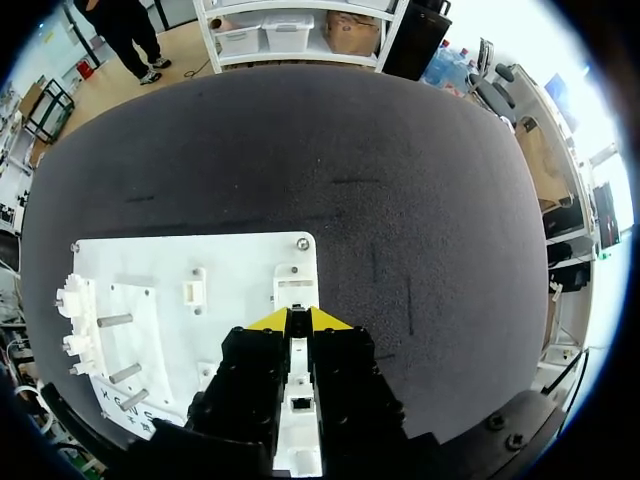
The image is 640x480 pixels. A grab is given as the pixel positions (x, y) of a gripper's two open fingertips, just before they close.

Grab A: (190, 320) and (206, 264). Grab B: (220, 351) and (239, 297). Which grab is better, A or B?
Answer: A

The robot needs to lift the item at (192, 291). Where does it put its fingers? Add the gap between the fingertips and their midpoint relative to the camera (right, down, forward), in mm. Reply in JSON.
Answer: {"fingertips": [[178, 291], [215, 294]], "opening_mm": 34, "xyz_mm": [-86, 46, 142]}

